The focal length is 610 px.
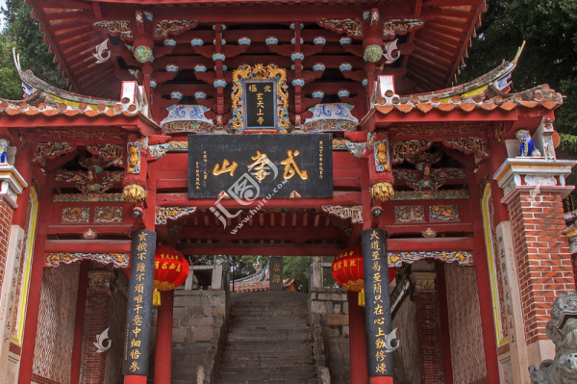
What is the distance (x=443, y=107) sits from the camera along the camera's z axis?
7.17 metres

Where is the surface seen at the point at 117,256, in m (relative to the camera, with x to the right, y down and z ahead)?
(-2.29, 0.87, 8.06)

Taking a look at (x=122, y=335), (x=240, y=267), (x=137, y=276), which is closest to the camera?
(x=137, y=276)

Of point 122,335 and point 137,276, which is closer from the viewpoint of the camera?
point 137,276

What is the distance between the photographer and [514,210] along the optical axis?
7379 millimetres

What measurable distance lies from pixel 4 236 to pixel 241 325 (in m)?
7.98

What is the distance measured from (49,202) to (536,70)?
10.7 meters

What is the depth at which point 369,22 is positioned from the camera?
8.33 m

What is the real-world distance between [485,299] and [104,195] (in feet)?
17.3

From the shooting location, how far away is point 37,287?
7.77 meters

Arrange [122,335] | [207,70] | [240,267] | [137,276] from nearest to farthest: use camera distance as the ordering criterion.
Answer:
1. [137,276]
2. [207,70]
3. [122,335]
4. [240,267]

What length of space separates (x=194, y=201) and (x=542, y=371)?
14.4ft

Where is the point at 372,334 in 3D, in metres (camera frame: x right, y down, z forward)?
(0.98, 1.67, 7.22)

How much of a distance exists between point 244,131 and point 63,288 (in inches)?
156

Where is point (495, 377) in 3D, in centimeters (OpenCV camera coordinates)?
(254, 228, 768)

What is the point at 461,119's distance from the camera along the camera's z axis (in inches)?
286

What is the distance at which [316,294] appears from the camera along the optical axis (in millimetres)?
14057

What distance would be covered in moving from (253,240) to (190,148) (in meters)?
2.76

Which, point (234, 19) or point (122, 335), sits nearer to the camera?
point (234, 19)

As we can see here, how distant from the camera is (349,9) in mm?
8286

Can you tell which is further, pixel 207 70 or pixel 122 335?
pixel 122 335

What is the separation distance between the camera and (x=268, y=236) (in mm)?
9880

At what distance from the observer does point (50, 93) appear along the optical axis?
814 centimetres
